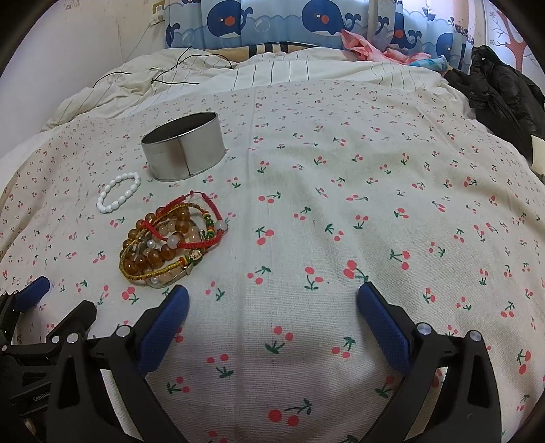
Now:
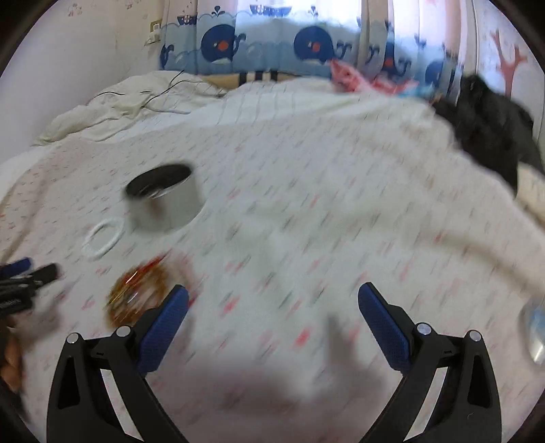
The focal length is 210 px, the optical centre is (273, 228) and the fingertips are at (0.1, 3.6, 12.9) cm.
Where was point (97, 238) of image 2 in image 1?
[113, 193]
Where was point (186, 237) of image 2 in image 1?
[209, 179]
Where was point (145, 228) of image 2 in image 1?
[163, 179]
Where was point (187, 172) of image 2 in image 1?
[211, 115]
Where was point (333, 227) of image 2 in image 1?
[365, 166]
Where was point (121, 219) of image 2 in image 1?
[137, 174]
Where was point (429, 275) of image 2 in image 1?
[463, 217]
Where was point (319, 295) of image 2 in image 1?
[359, 227]
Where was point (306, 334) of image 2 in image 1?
[352, 265]
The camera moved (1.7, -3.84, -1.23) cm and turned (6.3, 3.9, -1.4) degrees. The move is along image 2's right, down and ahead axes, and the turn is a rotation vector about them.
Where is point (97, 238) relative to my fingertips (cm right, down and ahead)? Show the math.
In image 1: (113, 193)
Lens distortion: too large to triangulate
Depth ≈ 20.5 cm
Right of the camera ≈ -23.2 cm
Down from the camera ≈ 1.3 cm
From the fingertips = (right, down, depth) - fingertips = (-23.2, 1.3, 20.5) - (0.1, 3.6, 12.9) = (-23.3, -2.3, 7.6) cm
Is that point where the fingertips would close? no
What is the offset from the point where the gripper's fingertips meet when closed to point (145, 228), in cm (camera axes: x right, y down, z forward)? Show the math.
In image 1: (163, 179)
Lens distortion: too large to triangulate
Depth ≈ 22.0 cm
Right of the camera ≈ -15.5 cm
Down from the camera ≈ 0.0 cm
From the fingertips = (right, down, depth) - fingertips = (-15.5, 0.0, 22.0) - (0.1, 3.6, 12.9) = (-15.6, -3.6, 9.1) cm
Is that point where the fingertips would close? no
